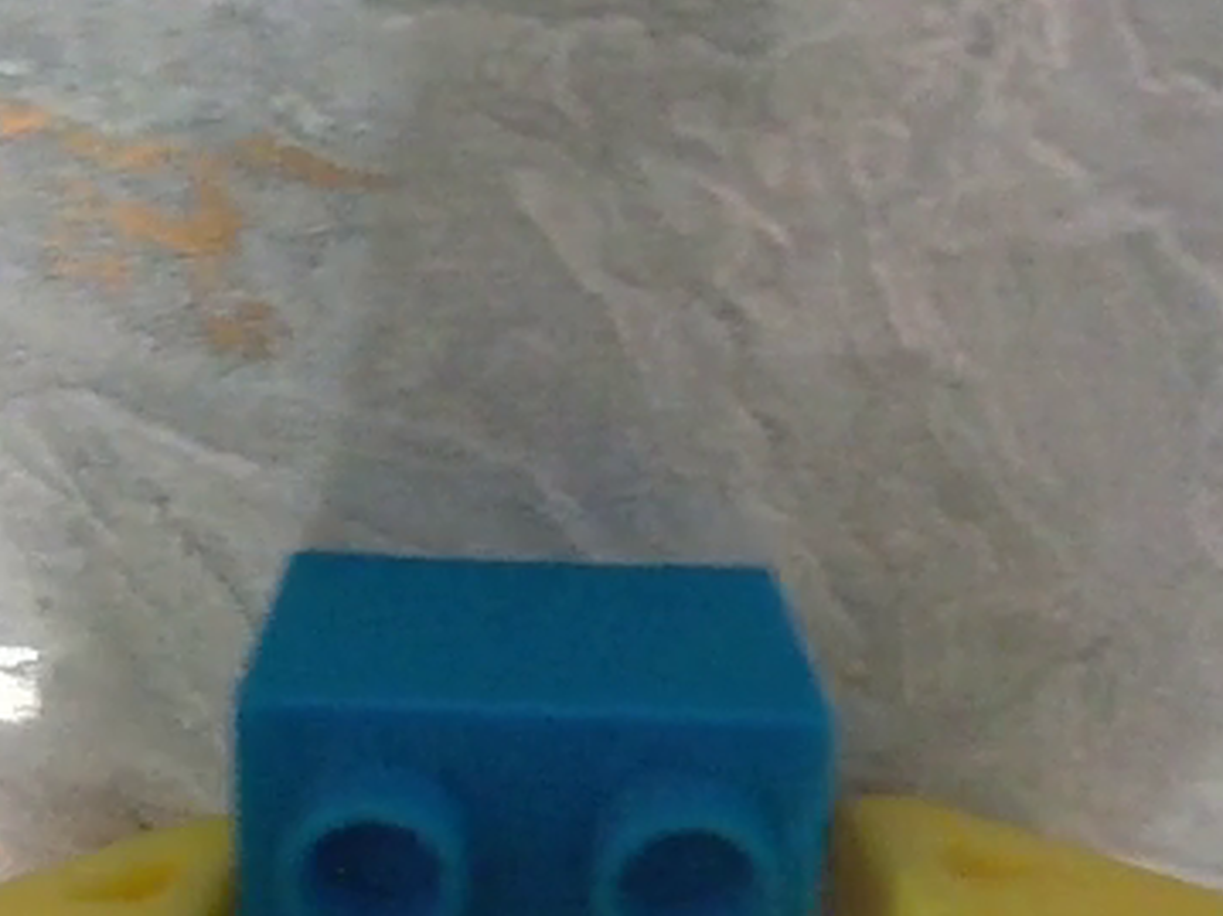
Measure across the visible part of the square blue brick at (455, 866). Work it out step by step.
Actual size: about 3.2 cm
Opposite edges: (240, 866), (822, 866)
Size in the image = 822 - 240 = 582 px
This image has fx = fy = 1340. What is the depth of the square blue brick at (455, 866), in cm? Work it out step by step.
Depth = focal length * actual size / size in the image = 1340 * 3.2 / 582 = 7.4 cm
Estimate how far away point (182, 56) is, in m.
0.079
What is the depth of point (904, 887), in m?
0.075
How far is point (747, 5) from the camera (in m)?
0.079
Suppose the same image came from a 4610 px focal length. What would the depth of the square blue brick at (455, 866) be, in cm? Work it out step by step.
Depth = focal length * actual size / size in the image = 4610 * 3.2 / 582 = 25.3 cm
